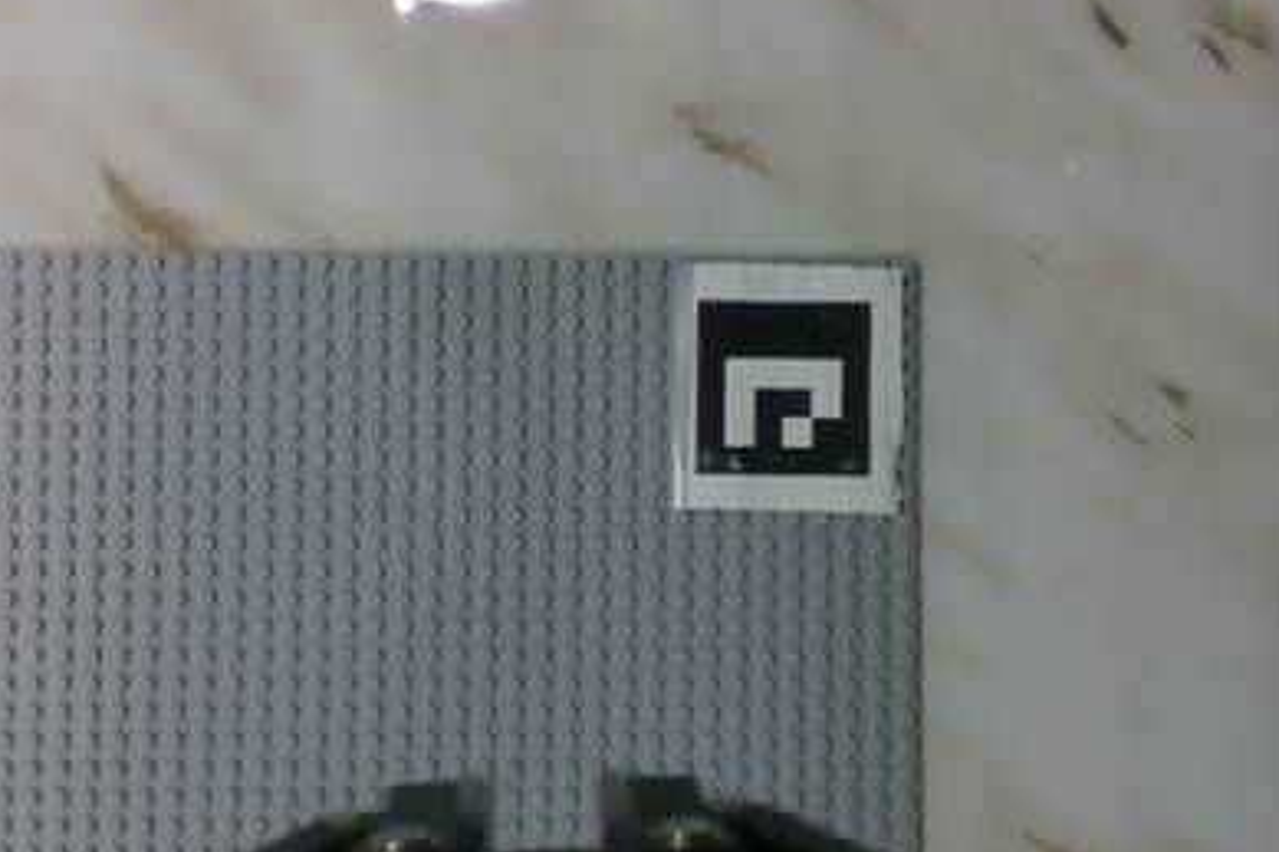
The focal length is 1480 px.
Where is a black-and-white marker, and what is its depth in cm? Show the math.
Location: (794, 327)
Opposite edges: (787, 511), (793, 264)
Size in the image = sqrt((793 - 787)^2 + (511 - 264)^2) = 247 px
Actual size: about 7.1 cm
Depth = focal length * actual size / size in the image = 1480 * 7.1 / 247 = 42.5 cm
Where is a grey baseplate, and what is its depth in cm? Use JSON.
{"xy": [238, 554], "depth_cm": 42.6}
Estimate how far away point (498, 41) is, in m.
0.433
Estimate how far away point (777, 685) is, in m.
0.426
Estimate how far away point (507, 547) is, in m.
0.426
